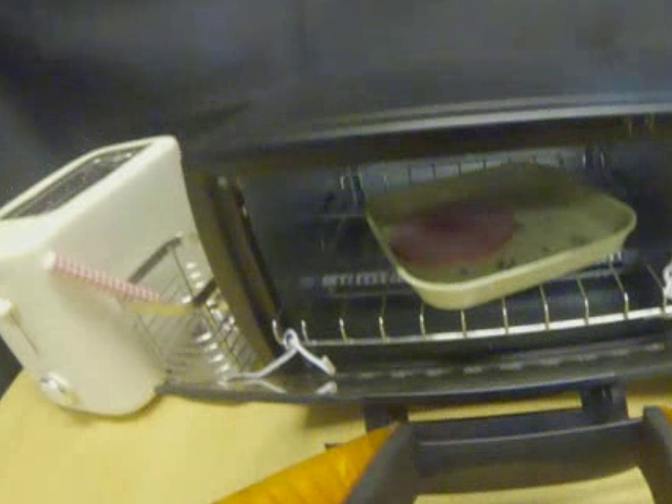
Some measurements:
depth of the spot at pixel x=353, y=63
(Unit: m) No need to be exact.
0.56 m
Tell me the distance between the camera and the door handle at x=526, y=444. (Unit: m) No need to be exact.
0.14 m
As seen in the photo, which lies farther from the camera: the spot at pixel x=535, y=30 or the spot at pixel x=302, y=441?
the spot at pixel x=535, y=30
Camera-to-spot at pixel x=195, y=32 range? (Unit: m) No need to be exact.
0.57 m
Please identify which of the spot at pixel x=646, y=383 and the spot at pixel x=202, y=114 is nearest the camera.
the spot at pixel x=646, y=383
Find the depth of the spot at pixel x=206, y=22. (Unit: m) No need to be exact.
0.56 m
